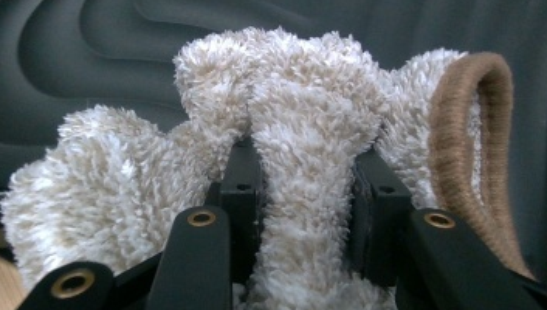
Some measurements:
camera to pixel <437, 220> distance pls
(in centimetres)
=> About 7.2 centimetres
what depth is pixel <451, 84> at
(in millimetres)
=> About 108 millimetres
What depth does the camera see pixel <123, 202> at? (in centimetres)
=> About 9.2 centimetres
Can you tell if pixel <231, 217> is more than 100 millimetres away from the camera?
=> No
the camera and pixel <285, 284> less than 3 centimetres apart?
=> No
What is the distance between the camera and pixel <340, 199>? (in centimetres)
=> About 9.0 centimetres
